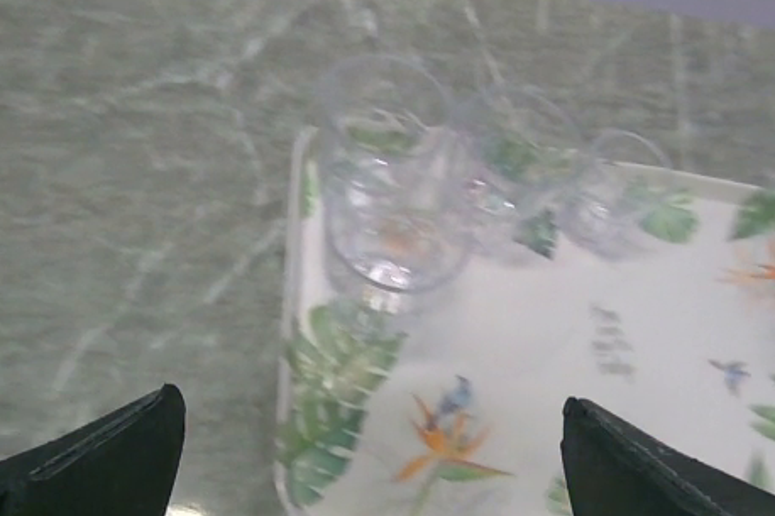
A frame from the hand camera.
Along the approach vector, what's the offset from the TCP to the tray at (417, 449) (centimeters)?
12.3

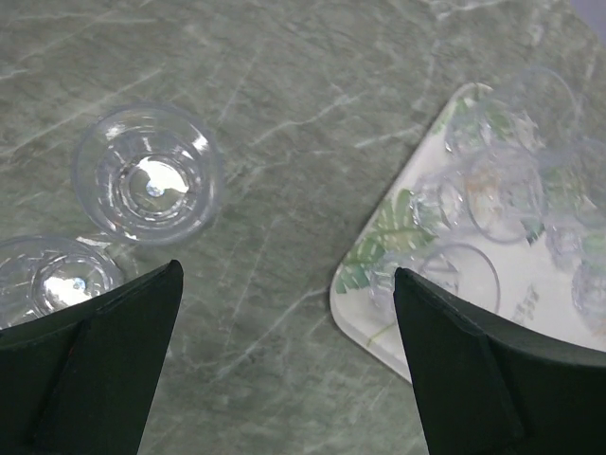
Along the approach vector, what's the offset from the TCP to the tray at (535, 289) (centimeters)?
14.6

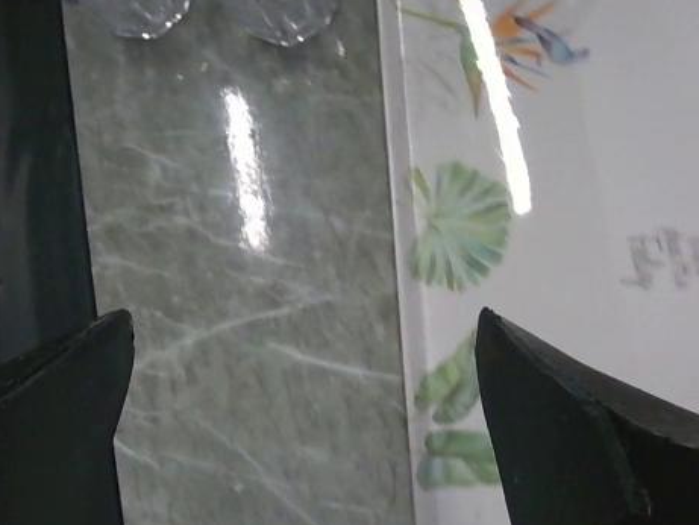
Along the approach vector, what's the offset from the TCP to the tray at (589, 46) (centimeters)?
21.5

